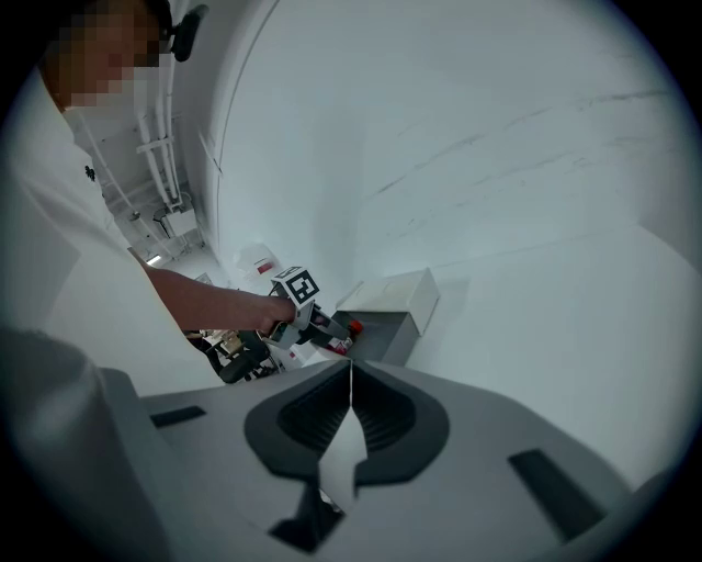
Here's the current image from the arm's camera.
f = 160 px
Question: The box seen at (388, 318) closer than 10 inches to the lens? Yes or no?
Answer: no

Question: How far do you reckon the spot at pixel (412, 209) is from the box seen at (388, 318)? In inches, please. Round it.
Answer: about 13 inches

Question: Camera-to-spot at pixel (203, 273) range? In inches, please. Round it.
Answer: about 140 inches

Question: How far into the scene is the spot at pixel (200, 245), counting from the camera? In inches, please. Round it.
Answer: about 142 inches

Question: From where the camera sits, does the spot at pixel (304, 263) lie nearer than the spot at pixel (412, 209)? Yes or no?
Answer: no

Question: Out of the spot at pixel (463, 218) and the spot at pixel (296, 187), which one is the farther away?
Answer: the spot at pixel (296, 187)

